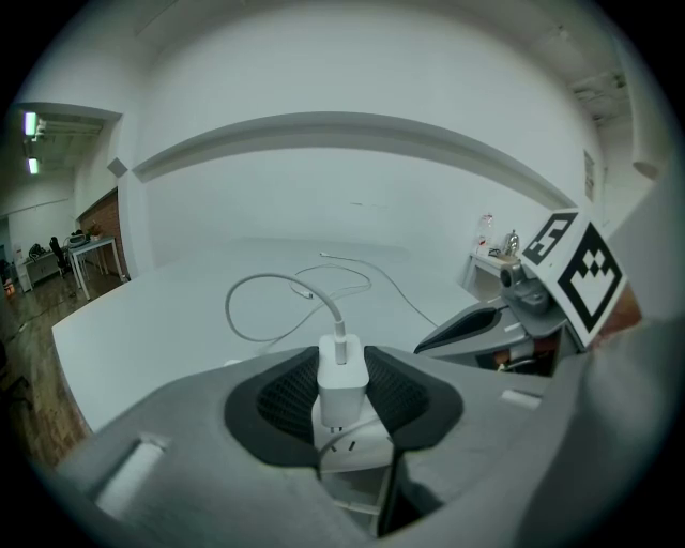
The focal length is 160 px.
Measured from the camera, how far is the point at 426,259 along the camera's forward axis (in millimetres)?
1053

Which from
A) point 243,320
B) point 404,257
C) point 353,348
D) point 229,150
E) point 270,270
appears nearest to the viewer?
point 353,348

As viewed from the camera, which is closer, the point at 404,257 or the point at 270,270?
the point at 270,270

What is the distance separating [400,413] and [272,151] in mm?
1314

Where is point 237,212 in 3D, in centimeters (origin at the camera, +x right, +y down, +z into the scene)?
(-78.3, -44.5, 105.0)

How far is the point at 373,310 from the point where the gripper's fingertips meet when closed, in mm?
193

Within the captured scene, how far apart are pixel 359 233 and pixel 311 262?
58.4cm

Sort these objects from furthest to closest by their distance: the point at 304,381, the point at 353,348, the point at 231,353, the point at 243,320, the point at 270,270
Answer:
the point at 270,270, the point at 243,320, the point at 231,353, the point at 353,348, the point at 304,381

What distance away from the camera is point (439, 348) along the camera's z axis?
0.12m

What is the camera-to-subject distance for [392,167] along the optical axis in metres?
0.88

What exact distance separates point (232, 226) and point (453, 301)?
140.2cm

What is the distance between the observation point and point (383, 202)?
96.0cm

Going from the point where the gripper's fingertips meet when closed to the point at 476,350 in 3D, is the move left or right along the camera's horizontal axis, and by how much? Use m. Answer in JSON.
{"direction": "right", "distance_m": 0.096}

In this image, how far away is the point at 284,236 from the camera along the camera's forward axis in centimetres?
108.2

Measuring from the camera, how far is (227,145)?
881 mm

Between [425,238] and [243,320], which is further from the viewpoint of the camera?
[425,238]

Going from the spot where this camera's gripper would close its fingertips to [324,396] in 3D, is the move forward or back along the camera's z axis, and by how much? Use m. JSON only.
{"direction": "back", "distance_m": 0.025}

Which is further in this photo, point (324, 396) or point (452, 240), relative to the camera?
point (452, 240)

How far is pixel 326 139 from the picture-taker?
853 millimetres

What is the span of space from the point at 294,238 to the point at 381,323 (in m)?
0.96

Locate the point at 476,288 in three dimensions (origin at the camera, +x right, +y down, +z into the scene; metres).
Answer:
(1.057, 0.133, 1.042)

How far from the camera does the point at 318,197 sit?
3.221 ft

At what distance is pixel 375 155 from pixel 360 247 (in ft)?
1.98

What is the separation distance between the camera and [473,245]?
0.98 m

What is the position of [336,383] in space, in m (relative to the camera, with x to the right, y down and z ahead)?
(-0.003, 0.067, 0.085)

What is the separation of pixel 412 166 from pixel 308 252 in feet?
2.78

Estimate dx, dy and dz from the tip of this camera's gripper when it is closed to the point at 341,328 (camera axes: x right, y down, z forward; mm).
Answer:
(-8, -18, -14)
